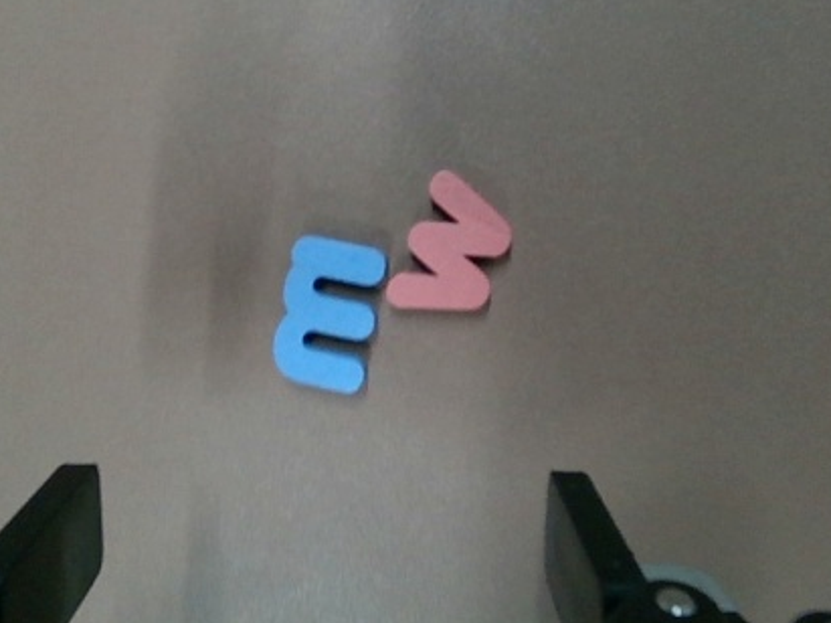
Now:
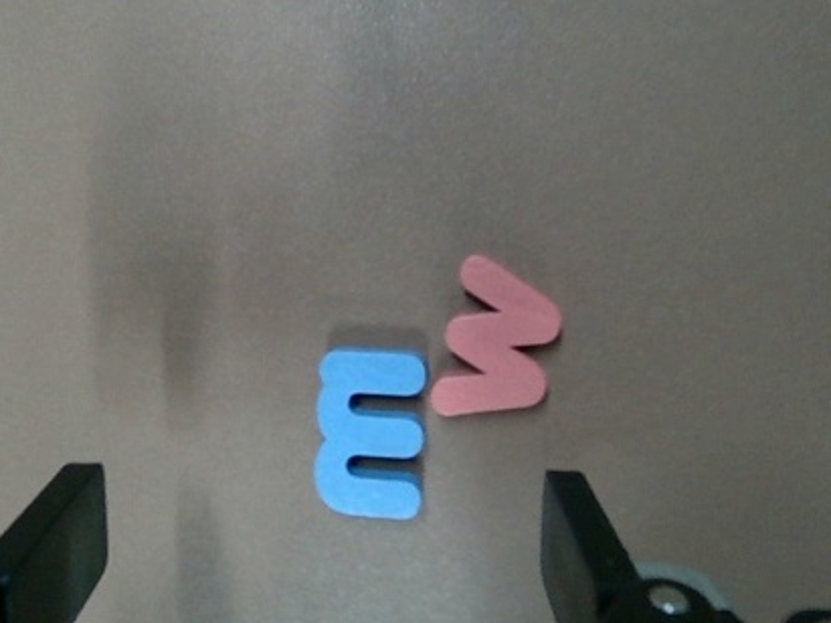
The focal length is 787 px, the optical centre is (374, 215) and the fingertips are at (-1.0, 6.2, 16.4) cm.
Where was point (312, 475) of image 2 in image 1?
[271, 344]
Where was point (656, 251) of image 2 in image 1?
[604, 193]
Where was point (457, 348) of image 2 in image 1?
[417, 251]
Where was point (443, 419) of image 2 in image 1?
[395, 311]
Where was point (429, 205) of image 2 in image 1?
[412, 122]
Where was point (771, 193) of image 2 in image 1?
[714, 158]
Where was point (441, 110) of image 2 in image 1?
[436, 40]
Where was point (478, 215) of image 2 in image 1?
[454, 137]
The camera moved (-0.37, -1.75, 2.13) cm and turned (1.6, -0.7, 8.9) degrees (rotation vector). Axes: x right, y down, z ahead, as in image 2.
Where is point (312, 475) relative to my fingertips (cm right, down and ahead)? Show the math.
Same point in image 1: (271, 344)
Lens distortion: small
Without the rotation = (271, 344) rotated by (-1.6, 0.7, -8.9) degrees = (303, 380)
Parallax in y = 380 - 475 = -95 px
Pixels from centre = 380 - 215 = 165 px
Depth = (focal length * move down - pixels from centre * move ahead) / parallax = (787 * (-1.75) - 165 * 2.13) / (-95) = (-1377.25 - 351.45) / (-95) = -1728.7 / (-95) = 18.2 cm
Right of the camera = (x - centre x) * depth / focal length = (312 - 374) * 18.2 / 787 = -1.4 cm
Down from the camera = (y - centre y) * depth / focal length = (475 - 215) * 18.2 / 787 = 6.0 cm
From the fingertips = (right, down, depth) - fingertips = (-1.4, 6.0, 18.2) - (-1.0, 6.2, 16.4) = (-0.4, -0.2, 1.8) cm
Between the fingers? no
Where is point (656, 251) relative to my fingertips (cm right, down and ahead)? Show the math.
Same point in image 1: (604, 193)
Lens distortion: small
Without the rotation = (604, 193) rotated by (-1.6, 0.7, -8.9) degrees = (610, 179)
Parallax in y = 179 - 251 = -72 px
Pixels from centre = 179 - 215 = -36 px
Depth = (focal length * move down - pixels from centre * move ahead) / parallax = (787 * (-1.75) - (-36) * 2.13) / (-72) = (-1377.25 - (-76.68)) / (-72) = -1300.57 / (-72) = 18.1 cm
Right of the camera = (x - centre x) * depth / focal length = (656 - 374) * 18.1 / 787 = 6.5 cm
Down from the camera = (y - centre y) * depth / focal length = (251 - 215) * 18.1 / 787 = 0.8 cm
From the fingertips = (right, down, depth) - fingertips = (6.5, 0.8, 18.1) - (-1.0, 6.2, 16.4) = (7.5, -5.4, 1.7) cm
Between the fingers? no
